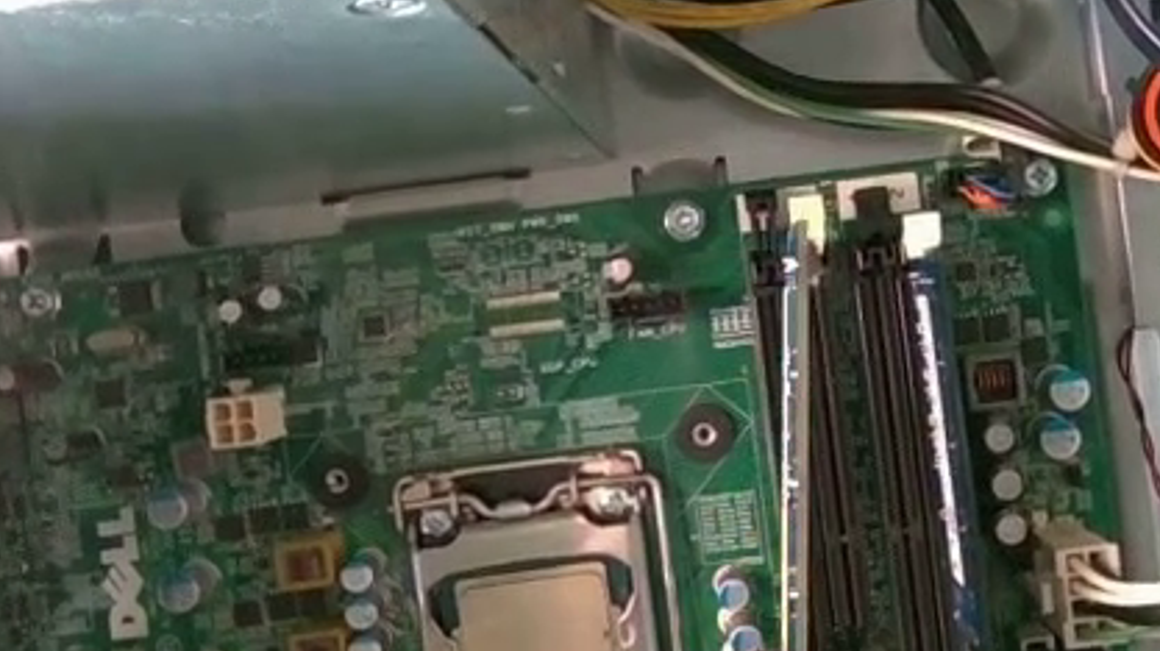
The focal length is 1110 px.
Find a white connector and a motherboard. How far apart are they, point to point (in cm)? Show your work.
White connector: pixel (243, 421), depth ≈ 21.5 cm
Motherboard: pixel (379, 524), depth ≈ 22.4 cm
Difference across the image ≈ 3.3 cm
Depth difference = 22.4 − 21.5 = 0.9 cm
Total distance = √(difference across the image² + depth difference²) = √(3.3² + 0.9²) = 3.4 cm
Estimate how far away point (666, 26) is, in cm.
21.5
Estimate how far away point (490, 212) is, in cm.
22.9
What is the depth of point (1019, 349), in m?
0.225
